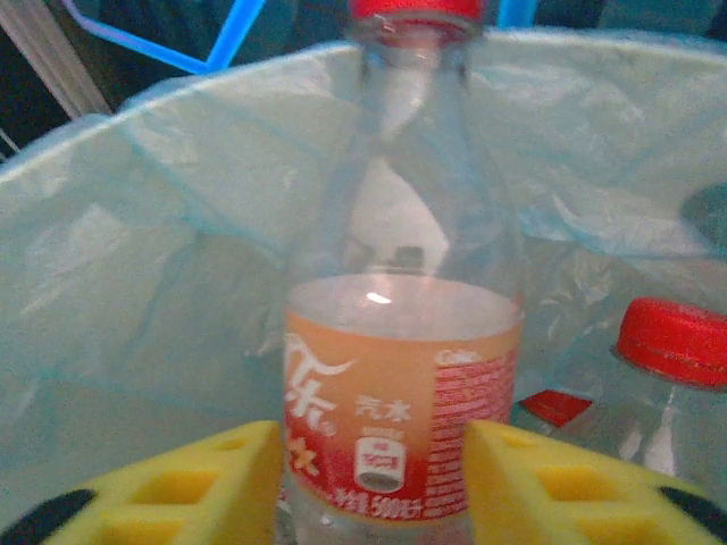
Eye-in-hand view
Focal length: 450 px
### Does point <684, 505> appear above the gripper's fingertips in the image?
no

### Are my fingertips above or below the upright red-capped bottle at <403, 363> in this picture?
below

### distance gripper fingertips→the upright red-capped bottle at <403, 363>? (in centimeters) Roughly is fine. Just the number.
2

